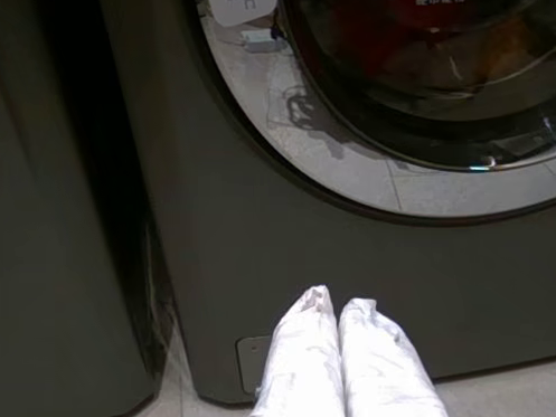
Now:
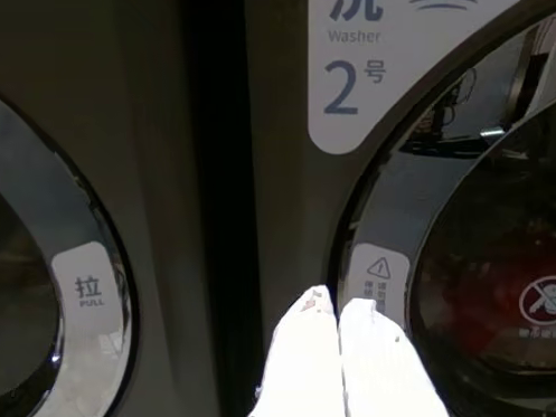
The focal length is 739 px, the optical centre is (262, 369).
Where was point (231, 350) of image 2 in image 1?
[82, 91]
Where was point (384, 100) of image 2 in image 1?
out of view
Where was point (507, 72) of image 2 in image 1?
out of view
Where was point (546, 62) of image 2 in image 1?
out of view
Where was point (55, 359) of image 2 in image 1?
out of view
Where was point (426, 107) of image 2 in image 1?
out of view
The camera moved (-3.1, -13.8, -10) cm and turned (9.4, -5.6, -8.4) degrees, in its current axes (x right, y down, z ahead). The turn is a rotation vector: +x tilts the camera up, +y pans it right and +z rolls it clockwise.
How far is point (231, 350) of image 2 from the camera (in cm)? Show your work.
Match in image 1: (82, 91)
Lens distortion: small
Corrected for the turn = (82, 91) rotated by (-9.4, 5.6, 8.4) degrees = (195, 209)
Shift in y = 209 − 350 = -141 px
Pixels from centre = 209 − 369 = -160 px
Depth = (focal length × move down − pixels from centre × move ahead) / shift = (739 × (-13.8) − (-160) × (-10)) / (-141) = (-10198.2 − 1600) / (-141) = -11798.2 / (-141) = 83.7 cm
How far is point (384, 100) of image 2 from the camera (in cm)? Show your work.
Match in image 1: out of view, so can't triangulate
Estimated depth ≈ 56.6 cm
